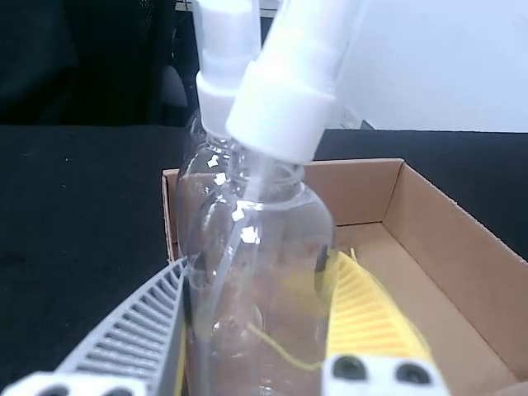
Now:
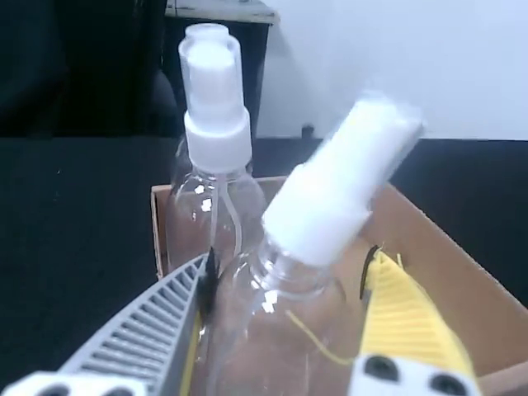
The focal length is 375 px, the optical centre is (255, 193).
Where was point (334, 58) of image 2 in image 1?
[346, 57]
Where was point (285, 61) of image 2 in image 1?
hidden
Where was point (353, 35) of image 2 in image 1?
[366, 33]
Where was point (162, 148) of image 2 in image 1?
[171, 139]
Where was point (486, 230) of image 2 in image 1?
[511, 227]
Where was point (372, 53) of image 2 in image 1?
[385, 50]
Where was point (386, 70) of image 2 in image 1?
[400, 68]
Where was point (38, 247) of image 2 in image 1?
[41, 236]
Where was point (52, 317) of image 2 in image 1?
[54, 308]
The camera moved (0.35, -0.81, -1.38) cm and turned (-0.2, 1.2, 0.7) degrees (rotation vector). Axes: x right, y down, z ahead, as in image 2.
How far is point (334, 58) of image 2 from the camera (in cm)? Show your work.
In image 1: (346, 57)
Lens distortion: small
Corrected for the turn = (346, 57) rotated by (0.2, -1.2, -0.7) degrees = (336, 55)
Parallax in y = 55 − 58 = -3 px, too small to triangulate
Depth ≈ 140.1 cm
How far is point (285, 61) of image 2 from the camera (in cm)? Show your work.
In image 1: hidden, so can't triangulate
Depth ≈ 167.0 cm
